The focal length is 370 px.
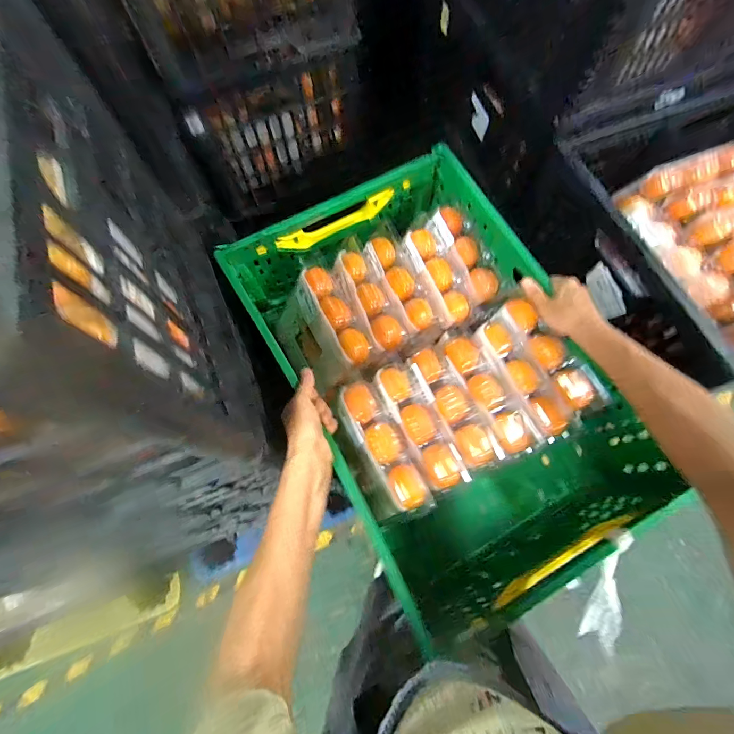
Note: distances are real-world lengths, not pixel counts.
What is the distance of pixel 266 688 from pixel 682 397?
469 millimetres

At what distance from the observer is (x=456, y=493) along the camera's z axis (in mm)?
670

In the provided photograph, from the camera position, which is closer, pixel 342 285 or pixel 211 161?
pixel 342 285

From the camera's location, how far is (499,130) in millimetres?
701

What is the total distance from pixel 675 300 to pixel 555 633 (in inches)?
24.90

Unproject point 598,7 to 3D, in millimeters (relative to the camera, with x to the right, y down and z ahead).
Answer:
(273, -424, 438)

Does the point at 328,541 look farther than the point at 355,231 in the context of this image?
Yes

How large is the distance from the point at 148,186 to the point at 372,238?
33.4 centimetres

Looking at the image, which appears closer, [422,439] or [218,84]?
[422,439]

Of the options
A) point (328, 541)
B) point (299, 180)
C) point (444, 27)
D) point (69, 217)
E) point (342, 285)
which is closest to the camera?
point (69, 217)

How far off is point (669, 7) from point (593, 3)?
0.324 ft

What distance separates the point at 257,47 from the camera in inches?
24.36

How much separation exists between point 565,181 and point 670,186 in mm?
161

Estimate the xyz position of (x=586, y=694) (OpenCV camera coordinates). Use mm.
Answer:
(379, 566, 643)

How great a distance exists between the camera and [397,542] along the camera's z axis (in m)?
0.64

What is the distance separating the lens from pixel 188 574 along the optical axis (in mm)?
1250

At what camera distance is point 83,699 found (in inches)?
55.03

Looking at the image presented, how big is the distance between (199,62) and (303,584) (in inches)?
30.78

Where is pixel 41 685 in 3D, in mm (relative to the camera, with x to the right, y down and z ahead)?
(-1217, 1193, 1393)

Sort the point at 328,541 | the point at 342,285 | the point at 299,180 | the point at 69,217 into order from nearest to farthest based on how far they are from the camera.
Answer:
the point at 69,217 → the point at 342,285 → the point at 299,180 → the point at 328,541

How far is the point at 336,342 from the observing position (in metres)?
0.57

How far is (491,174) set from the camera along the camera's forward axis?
768 millimetres

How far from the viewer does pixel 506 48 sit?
615 millimetres
